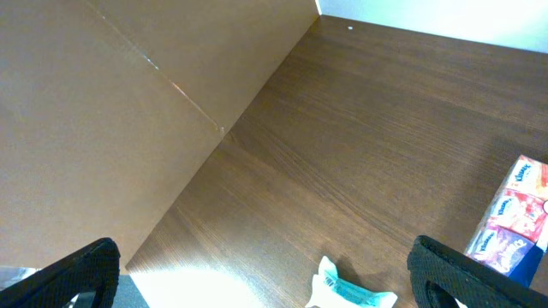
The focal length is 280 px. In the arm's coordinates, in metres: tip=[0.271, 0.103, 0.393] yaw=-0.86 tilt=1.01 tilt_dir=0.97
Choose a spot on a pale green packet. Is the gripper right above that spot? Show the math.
Pale green packet: pixel (336, 294)
Where the gripper would land: (372, 294)
Offset right in the picture ≈ -0.049 m
Offset up in the picture ≈ 0.000 m
Picture right, in the arm's axes = (cos(yaw), sin(yaw)) = (cos(-0.86), sin(-0.86)) = (0.652, -0.758)
Picture up, in the arm's axes = (-sin(yaw), cos(yaw)) = (0.758, 0.652)
Move = offset right × picture right + offset up × picture up = -0.049 × (0.652, -0.758) + 0.000 × (0.758, 0.652) = (-0.032, 0.037) m
Target = tip + move = (0.271, 0.103) + (-0.032, 0.037) = (0.239, 0.140) m
Distance to move = √((-0.032)² + 0.037²) = 0.049 m
Lined up (within 0.02 m)? 0.049 ≥ 0.02, so no
